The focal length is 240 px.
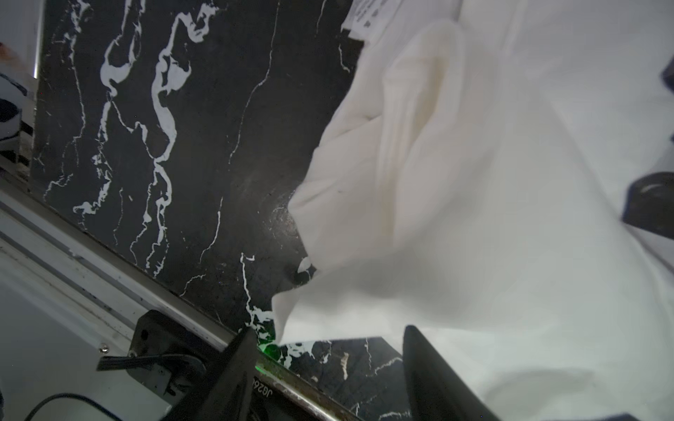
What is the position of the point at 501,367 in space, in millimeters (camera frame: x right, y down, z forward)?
(105, 92, 144)

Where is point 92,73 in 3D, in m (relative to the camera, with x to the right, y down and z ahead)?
(-0.160, -0.083, 0.159)

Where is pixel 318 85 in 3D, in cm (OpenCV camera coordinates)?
(-0.6, -6.3, 13.1)

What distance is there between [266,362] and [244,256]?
86 millimetres

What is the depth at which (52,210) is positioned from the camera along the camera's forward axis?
19.8cm

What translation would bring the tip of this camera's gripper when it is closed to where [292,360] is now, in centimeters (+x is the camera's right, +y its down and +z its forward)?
(-2.9, 6.2, 8.7)

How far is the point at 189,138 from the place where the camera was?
155 millimetres

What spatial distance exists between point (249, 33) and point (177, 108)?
6.5 cm

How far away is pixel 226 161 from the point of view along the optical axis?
153mm

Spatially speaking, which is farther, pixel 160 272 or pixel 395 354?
pixel 160 272

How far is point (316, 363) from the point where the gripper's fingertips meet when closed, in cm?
10.4

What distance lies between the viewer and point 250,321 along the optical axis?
0.181 metres

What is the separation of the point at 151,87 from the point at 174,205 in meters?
0.073

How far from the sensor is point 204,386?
6.5 cm

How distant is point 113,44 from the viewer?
151 mm

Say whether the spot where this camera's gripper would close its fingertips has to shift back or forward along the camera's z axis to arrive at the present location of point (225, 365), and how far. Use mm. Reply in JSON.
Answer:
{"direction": "back", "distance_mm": 23}

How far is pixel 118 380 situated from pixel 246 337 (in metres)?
0.203

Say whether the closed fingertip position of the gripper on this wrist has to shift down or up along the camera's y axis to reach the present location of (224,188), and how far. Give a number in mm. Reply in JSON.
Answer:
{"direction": "up", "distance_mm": 61}

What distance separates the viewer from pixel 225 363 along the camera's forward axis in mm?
73

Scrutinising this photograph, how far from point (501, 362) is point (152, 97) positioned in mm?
268

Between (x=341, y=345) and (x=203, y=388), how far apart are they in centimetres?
12.4

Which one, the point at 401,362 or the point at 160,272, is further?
the point at 160,272

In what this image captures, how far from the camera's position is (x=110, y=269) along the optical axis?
0.650ft

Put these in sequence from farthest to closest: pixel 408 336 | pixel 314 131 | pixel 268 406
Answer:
1. pixel 268 406
2. pixel 314 131
3. pixel 408 336

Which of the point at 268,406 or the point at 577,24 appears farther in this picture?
the point at 268,406

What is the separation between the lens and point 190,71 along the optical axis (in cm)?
14.4

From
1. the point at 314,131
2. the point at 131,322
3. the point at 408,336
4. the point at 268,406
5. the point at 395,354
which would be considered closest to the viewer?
the point at 408,336
